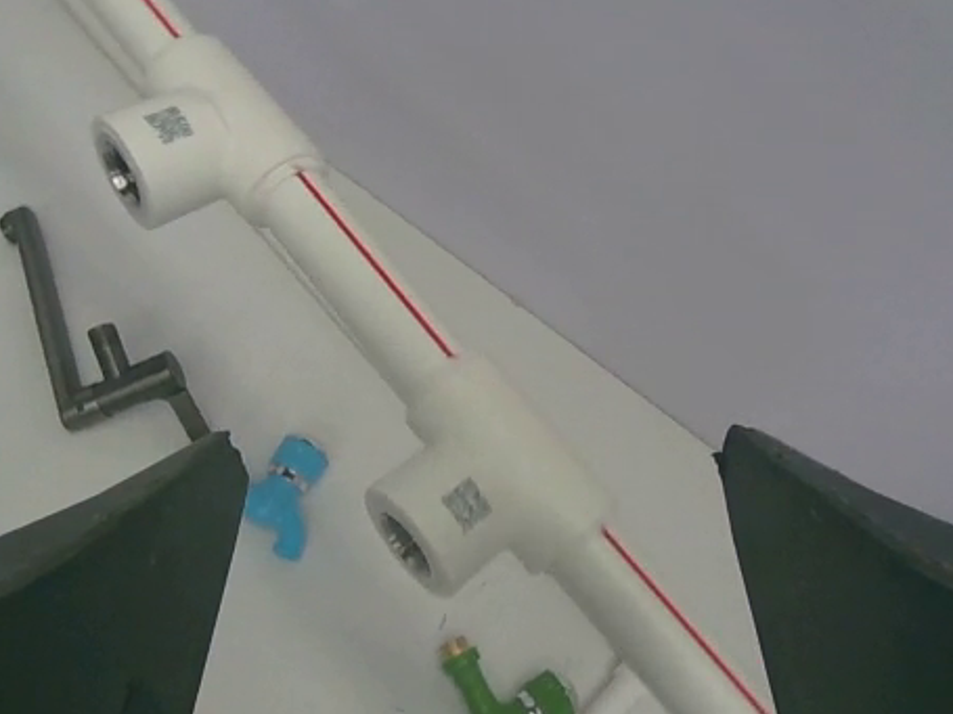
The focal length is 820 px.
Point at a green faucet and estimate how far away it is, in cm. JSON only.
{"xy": [541, 710], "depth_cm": 56.4}
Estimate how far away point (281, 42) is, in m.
0.72
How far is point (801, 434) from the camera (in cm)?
69.6
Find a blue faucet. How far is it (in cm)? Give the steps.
Position in the image: (300, 461)
Opposite edges: (273, 529), (299, 437)
Size in pixels = √((299 − 273)² + (529 − 437)²) = 96 px
Physical size ≈ 6.9 cm
Distance = focal length × physical size ÷ size in pixels = 820 × 6.9 ÷ 96 = 58.9 cm
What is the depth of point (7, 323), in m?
0.61
